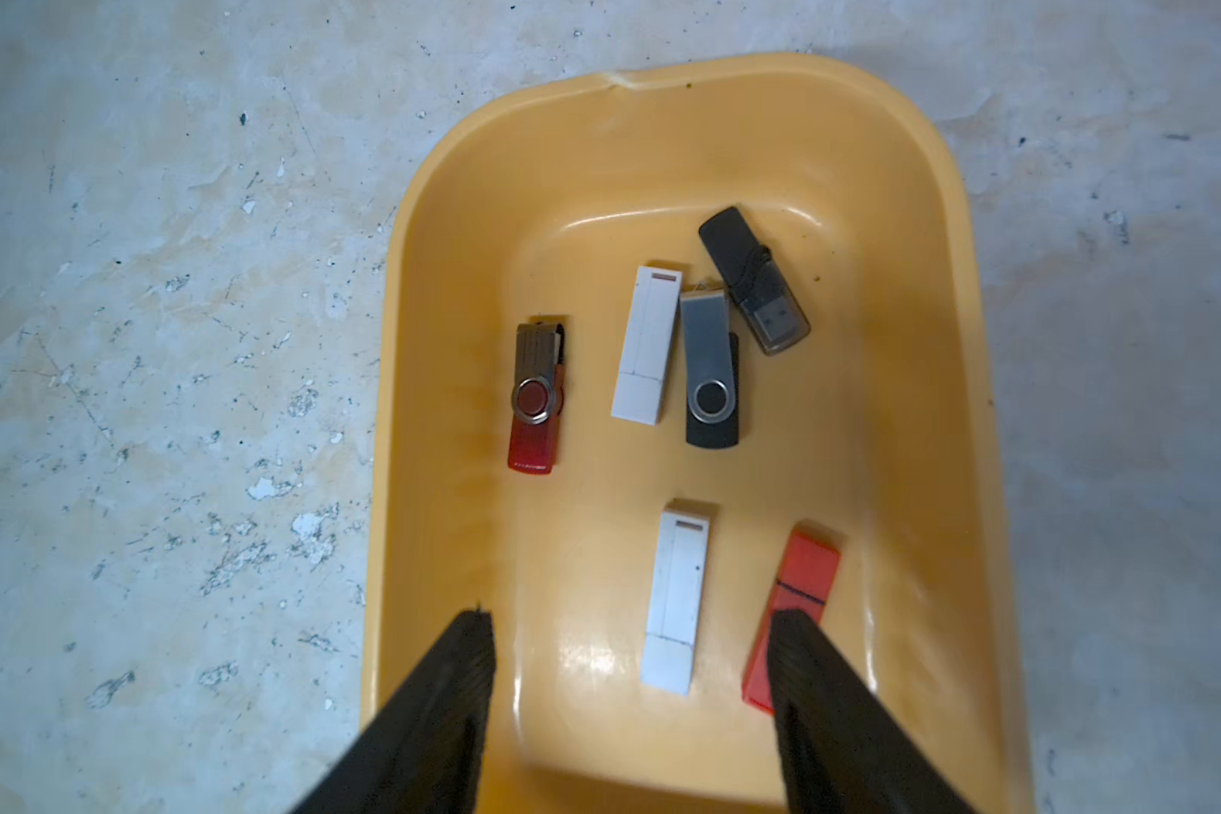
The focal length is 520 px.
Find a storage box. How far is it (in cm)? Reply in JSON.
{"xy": [650, 154], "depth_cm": 18.2}
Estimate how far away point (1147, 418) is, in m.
0.17
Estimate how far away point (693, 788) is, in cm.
18.1
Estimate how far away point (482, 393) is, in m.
0.20
